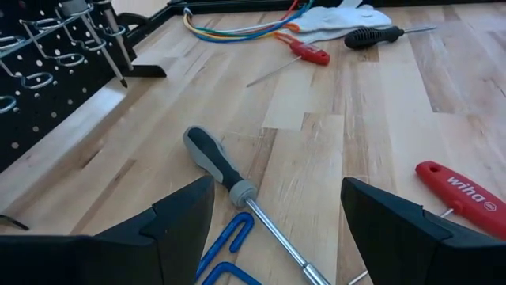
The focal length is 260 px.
To get the red handle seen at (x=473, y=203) more centred, should the arm rotate the camera a bit left?
no
To remove the red handle from the shot by discarding one half, right or left, which half goes?
right
